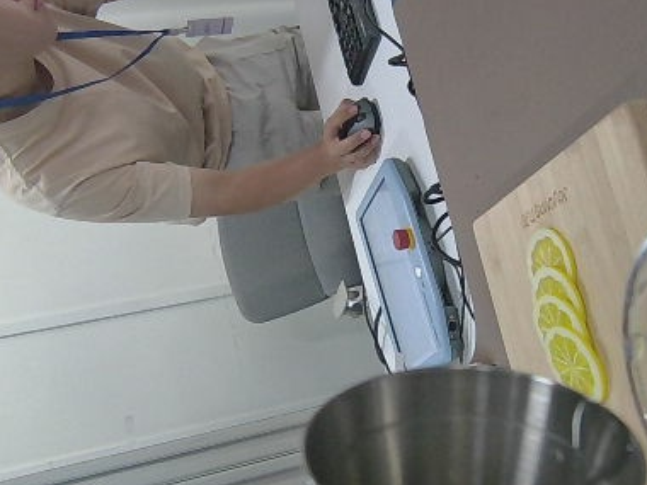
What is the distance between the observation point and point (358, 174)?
136.7 cm

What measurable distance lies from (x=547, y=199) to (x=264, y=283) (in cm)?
182.4

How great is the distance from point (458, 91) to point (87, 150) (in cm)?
89.8

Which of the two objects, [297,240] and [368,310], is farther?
[297,240]

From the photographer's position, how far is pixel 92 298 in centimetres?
258.2

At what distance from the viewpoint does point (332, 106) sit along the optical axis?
144.3 centimetres

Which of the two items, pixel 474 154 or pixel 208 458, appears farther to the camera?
pixel 474 154

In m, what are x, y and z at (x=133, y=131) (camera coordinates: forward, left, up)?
(1.452, 0.335, 0.196)

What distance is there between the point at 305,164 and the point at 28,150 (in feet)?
1.511

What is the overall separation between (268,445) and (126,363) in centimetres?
201.9

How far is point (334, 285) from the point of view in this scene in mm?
2257

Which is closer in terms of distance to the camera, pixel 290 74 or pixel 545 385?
pixel 545 385

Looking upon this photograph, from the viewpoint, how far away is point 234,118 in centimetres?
170.6

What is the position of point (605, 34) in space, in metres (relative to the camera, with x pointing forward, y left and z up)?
(0.464, -0.167, 0.124)

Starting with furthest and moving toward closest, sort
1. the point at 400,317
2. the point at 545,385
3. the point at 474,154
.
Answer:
the point at 400,317 > the point at 474,154 > the point at 545,385

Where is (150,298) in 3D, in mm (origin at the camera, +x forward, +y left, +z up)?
(2614, 555, -183)

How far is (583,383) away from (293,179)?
917 mm

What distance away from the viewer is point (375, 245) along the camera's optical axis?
1.228m

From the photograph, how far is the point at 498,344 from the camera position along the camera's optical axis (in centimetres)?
65.9

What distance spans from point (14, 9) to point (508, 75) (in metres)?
0.917

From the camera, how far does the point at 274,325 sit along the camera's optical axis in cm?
266.4

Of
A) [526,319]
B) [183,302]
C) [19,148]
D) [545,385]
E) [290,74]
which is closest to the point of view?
[545,385]

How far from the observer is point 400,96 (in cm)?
109.1
